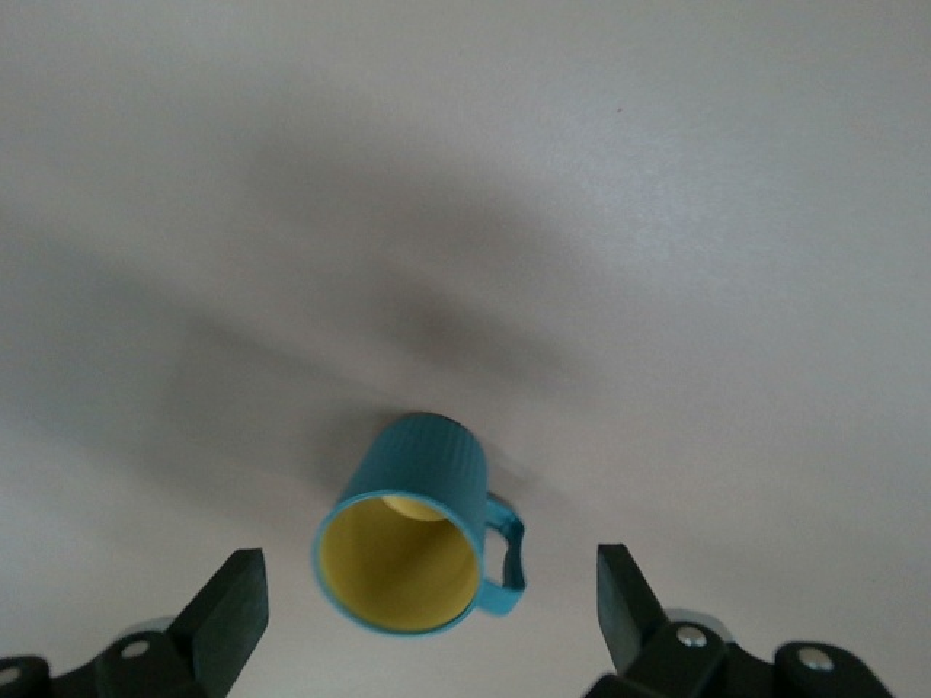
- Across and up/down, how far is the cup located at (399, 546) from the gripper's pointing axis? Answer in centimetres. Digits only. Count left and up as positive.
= 2.8, -7.3
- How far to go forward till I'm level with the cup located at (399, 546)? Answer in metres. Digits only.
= 0.157
